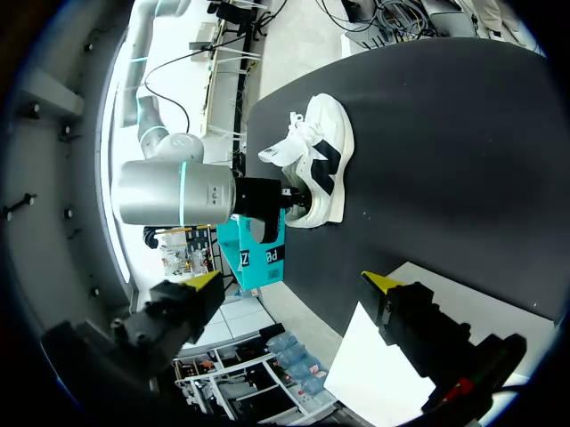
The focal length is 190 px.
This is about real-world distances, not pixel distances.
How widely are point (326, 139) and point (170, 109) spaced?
3.310 m

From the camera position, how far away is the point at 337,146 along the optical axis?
334 millimetres

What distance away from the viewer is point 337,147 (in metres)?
0.335

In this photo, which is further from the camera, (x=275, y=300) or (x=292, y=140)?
(x=275, y=300)

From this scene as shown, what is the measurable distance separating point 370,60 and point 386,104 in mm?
112

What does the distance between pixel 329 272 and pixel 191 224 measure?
353mm

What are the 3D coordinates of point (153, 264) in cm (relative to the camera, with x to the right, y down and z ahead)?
(-270.1, 110.9, 289.5)

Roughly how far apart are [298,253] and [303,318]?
1.935m

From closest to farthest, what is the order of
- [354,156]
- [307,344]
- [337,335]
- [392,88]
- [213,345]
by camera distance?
[392,88] < [354,156] < [337,335] < [307,344] < [213,345]

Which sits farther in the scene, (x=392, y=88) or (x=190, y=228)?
(x=190, y=228)

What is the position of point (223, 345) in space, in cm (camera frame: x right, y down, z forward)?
(-104.8, 216.5, 224.8)

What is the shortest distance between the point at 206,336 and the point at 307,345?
1631 mm

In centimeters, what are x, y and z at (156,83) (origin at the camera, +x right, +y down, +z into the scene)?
(-230.8, -218.7, 206.3)

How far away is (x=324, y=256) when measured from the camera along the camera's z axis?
46.7cm

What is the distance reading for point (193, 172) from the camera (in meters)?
0.232

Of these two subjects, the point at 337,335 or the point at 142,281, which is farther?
the point at 142,281

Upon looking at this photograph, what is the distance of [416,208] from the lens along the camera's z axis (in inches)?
10.00

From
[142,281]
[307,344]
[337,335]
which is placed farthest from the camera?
[142,281]

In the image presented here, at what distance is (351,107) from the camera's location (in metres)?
0.334

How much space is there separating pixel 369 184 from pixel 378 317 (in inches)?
11.69

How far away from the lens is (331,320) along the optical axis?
45.9 cm

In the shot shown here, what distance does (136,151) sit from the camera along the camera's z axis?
7.466ft

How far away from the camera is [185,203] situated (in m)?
0.223
